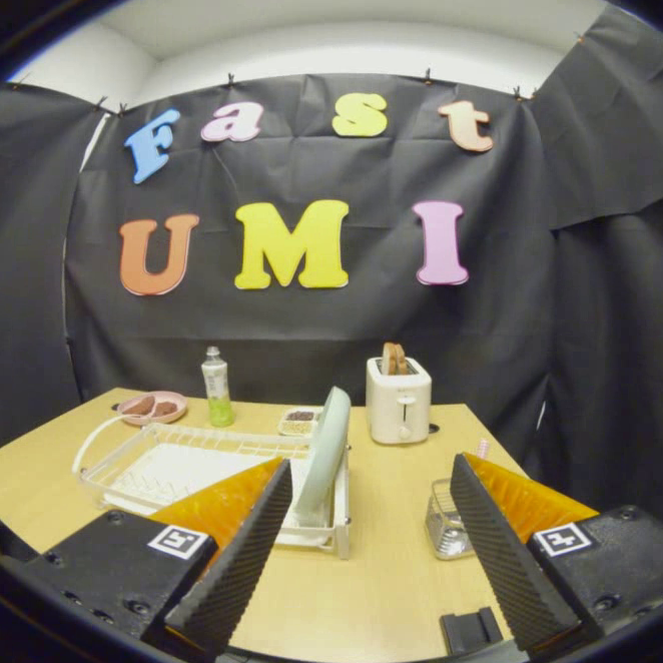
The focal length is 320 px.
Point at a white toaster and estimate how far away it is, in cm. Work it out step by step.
Pixel: (398, 399)
Edges: (366, 396), (431, 396)
Span in the image = 431 - 366 = 65 px
True span ≈ 13.2 cm
Distance from the camera = focal length * true span / span in the image = 320 * 13.2 / 65 = 65.0 cm
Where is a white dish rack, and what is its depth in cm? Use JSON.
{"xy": [194, 459], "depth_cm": 48.7}
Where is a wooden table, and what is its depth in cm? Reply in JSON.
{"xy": [365, 568], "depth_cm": 28.3}
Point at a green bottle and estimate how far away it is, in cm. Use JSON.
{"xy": [215, 388], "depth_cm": 68.1}
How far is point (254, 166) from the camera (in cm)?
85.0
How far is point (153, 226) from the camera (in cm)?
82.8
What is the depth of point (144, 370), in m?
0.881
